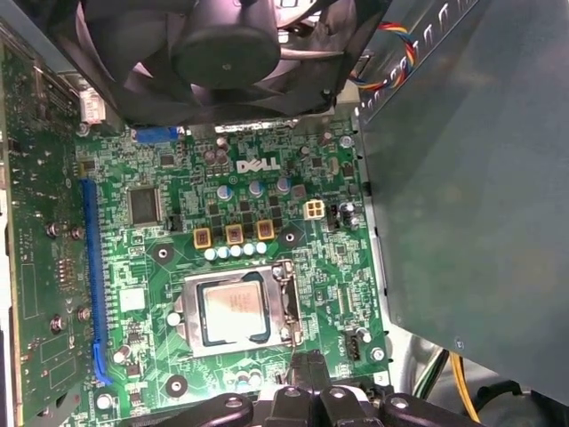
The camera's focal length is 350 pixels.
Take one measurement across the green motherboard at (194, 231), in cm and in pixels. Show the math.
Physical size ~ 17.9 cm
Edges: (11, 240), (366, 224)
Size in pixels = sqrt((366 - 11)**2 + (240 - 224)**2) = 355 px
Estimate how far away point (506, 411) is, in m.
0.227
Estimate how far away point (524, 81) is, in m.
0.102
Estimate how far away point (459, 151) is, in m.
0.136
